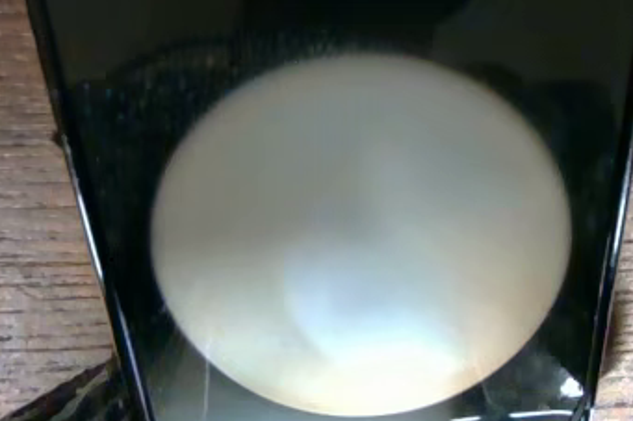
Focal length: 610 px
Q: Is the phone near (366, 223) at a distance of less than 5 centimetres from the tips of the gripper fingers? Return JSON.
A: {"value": true}
